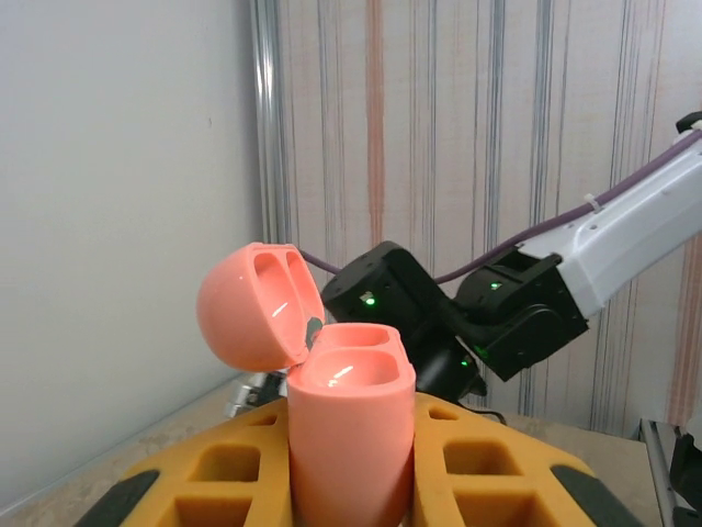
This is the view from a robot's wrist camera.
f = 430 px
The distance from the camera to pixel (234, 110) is 92.8 cm.
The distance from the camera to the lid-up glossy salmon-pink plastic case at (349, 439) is 6.1 cm.
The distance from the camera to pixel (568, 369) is 73.5 cm.
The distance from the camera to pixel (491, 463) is 6.9 cm.
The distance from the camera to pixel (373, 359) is 7.4 cm.
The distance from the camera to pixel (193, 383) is 89.8 cm.
